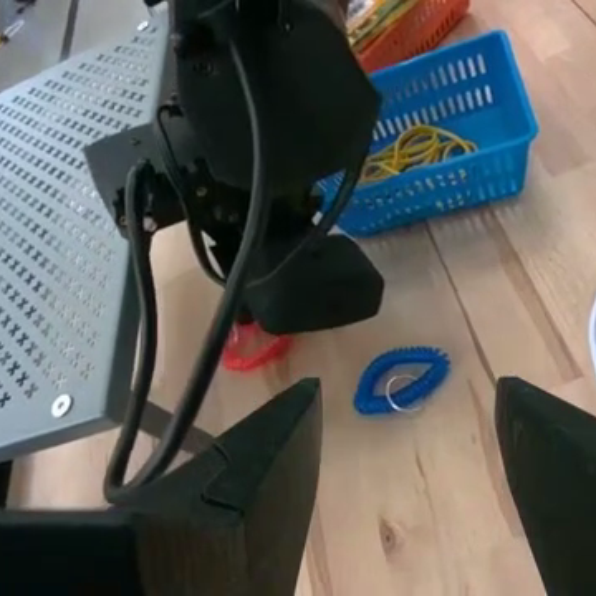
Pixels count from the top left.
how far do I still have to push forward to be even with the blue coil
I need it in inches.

7.0 in

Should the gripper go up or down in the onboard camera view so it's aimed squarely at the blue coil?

down

